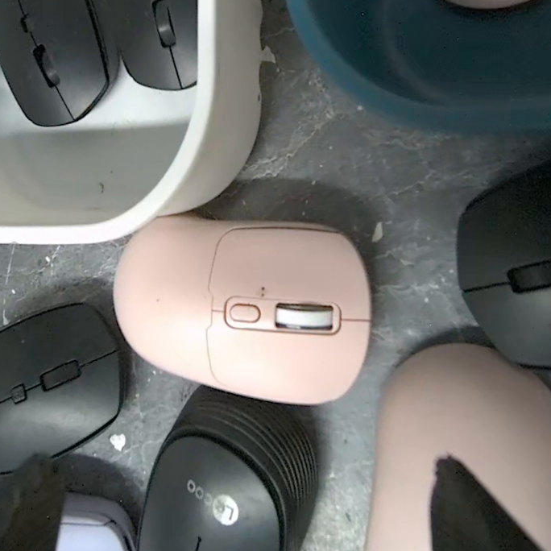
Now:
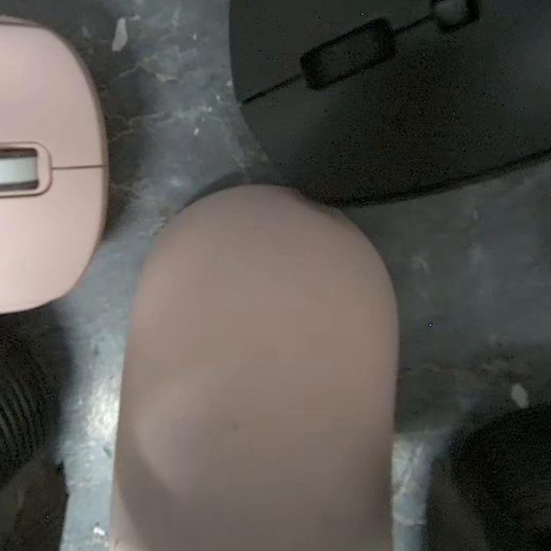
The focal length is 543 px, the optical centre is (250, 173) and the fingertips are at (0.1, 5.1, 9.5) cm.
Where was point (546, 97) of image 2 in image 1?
out of view
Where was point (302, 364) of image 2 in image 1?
[505, 474]
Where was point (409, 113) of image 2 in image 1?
out of view
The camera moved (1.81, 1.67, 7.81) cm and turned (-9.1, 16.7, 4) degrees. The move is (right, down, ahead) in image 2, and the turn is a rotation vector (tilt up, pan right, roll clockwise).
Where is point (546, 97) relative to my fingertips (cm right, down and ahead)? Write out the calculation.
Match in image 1: out of view, so can't triangulate
Depth by eye ≈ 9.0 cm
Right of the camera = (x - centre x) × depth / focal length = (546 - 250) × 9.0 / 543 = 4.9 cm
Down from the camera = (y - centre y) × depth / focal length = (97 - 173) × 9.0 / 543 = -1.3 cm
From the fingertips = (right, down, depth) - fingertips = (4.9, -1.3, 9.0) - (0.1, 5.1, 9.5) = (4.8, -6.4, -0.5) cm
Would the fingertips close on that exact spot? no
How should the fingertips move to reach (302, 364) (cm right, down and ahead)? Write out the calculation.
Match in image 1: (505, 474)
Lens distortion: small
Corrected for the turn = (505, 474) rotated by (9.1, -16.7, -4) degrees = (335, 339)
Disparity in x = 335 - 302 = 33 px
Pixels from centre = 335 - 250 = 85 px
Depth = (focal length × move right - pixels from centre × move ahead) / disparity = (543 × 1.81 - 85 × 7.81) / 33 = (982.83 - 663.85) / 33 = 318.98 / 33 = 9.7 cm
Right of the camera ≈ 0.9 cm
Down from the camera ≈ 3.2 cm
From the fingertips = (right, down, depth) - fingertips = (0.9, 3.2, 9.7) - (0.1, 5.1, 9.5) = (0.8, -1.9, 0.2) cm
Would the fingertips close on that exact spot? maybe
